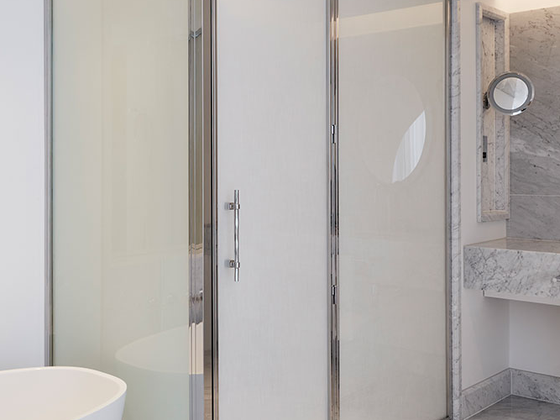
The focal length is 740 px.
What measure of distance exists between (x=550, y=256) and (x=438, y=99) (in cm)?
92

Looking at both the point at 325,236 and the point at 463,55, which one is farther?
the point at 463,55

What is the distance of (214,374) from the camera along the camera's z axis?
97.0 inches

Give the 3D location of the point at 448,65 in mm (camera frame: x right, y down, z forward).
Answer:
(826, -712, 3677)

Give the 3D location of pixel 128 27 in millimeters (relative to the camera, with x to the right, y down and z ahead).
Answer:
(-534, -640, 2582)

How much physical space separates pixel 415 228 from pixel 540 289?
0.71 meters

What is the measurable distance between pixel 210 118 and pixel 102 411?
98cm

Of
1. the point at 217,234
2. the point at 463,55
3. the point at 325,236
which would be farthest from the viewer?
the point at 463,55

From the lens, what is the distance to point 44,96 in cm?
279

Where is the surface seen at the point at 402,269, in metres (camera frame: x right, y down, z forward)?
(0.55, 0.27, 3.37)

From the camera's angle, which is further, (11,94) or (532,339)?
(532,339)

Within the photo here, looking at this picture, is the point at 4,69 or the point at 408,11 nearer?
the point at 4,69

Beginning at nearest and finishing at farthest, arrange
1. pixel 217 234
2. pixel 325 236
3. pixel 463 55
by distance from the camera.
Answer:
pixel 217 234
pixel 325 236
pixel 463 55

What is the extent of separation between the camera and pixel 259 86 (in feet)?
8.62

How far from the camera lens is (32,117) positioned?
2.76 meters

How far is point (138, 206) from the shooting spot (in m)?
2.60

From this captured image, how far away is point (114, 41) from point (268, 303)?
1082 millimetres

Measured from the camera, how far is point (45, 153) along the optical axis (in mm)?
2796

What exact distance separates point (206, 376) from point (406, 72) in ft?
5.56

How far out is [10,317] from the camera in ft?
8.91

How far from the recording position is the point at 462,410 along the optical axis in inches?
148

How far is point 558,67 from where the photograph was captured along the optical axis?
405cm

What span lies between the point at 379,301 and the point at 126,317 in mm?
1141
